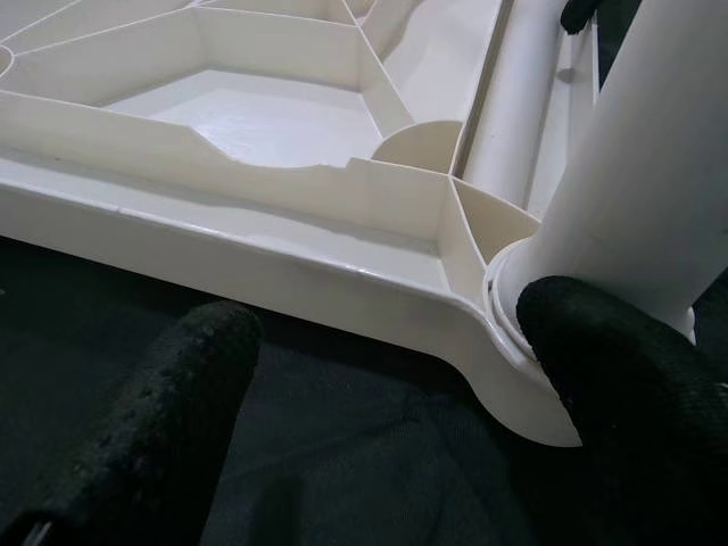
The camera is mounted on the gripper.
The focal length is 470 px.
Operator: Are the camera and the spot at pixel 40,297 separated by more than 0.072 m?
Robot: Yes
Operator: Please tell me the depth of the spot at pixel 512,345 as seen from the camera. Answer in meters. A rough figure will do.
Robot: 0.10
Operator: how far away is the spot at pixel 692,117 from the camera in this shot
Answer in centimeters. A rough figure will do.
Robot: 7
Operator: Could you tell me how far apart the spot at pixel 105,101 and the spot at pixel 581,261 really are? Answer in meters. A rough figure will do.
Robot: 0.26
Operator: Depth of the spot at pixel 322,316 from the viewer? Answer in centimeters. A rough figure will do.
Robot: 14
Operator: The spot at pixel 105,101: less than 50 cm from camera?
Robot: Yes
